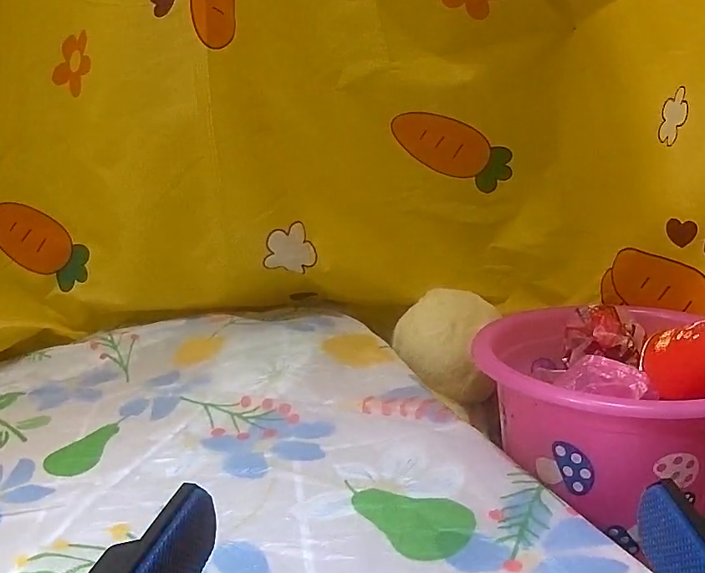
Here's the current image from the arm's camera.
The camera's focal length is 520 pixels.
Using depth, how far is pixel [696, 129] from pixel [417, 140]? roughly 350 mm
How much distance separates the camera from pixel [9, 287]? roughly 579 mm
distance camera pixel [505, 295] roughly 728 mm
